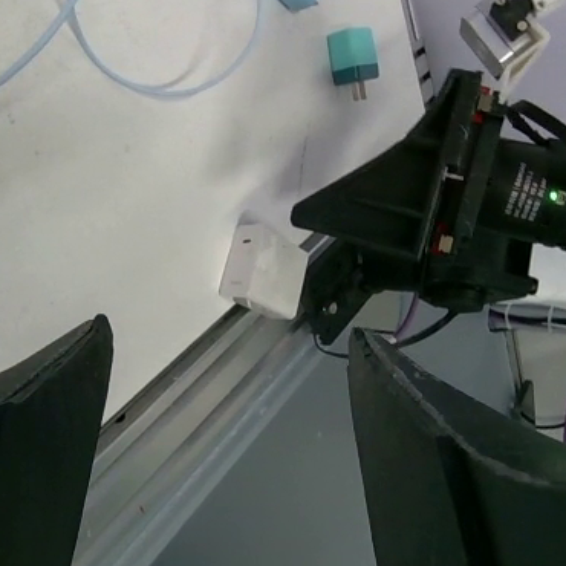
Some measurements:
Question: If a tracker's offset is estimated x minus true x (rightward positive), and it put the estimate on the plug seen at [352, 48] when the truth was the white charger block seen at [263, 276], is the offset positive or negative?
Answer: positive

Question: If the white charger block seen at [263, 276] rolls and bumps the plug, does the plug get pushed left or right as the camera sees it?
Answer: right

